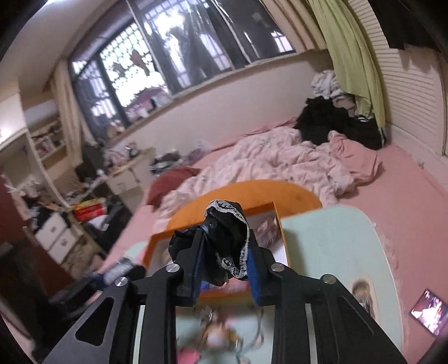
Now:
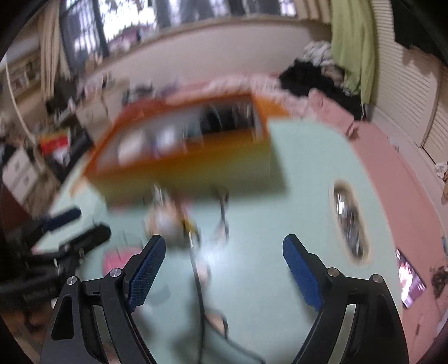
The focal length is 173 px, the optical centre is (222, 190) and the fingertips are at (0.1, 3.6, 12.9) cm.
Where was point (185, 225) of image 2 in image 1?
[230, 338]
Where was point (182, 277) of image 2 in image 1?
out of view
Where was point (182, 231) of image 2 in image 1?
[228, 342]
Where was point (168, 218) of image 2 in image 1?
[216, 336]
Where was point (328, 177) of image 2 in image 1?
[348, 274]
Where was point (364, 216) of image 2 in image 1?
[378, 311]
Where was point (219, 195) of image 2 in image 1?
[255, 311]
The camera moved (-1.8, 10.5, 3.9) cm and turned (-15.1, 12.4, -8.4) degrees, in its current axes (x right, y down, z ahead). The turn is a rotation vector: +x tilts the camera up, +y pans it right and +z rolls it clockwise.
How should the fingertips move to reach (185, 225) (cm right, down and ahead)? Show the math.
Match in image 1: (230, 338)
Lens distortion: too large to triangulate
Depth by eye ≈ 17.4 cm
Right of the camera ≈ -3.9 cm
Down from the camera ≈ 3.6 cm
From the fingertips = (right, down, depth) - fingertips = (-3.9, 3.6, 17.4) - (0.1, 3.6, 12.9) = (-4.0, 0.0, 4.5) cm
Would closing now pinch that exact spot? no
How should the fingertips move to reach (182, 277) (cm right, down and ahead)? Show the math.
Match in image 1: out of view, so can't triangulate
Depth by eye ≈ 14.4 cm
Right of the camera ≈ -3.7 cm
Down from the camera ≈ 8.1 cm
From the fingertips = (right, down, depth) - fingertips = (-3.7, 8.1, 14.4) - (0.1, 3.6, 12.9) = (-3.8, 4.5, 1.5) cm
Would closing now pinch that exact spot? no
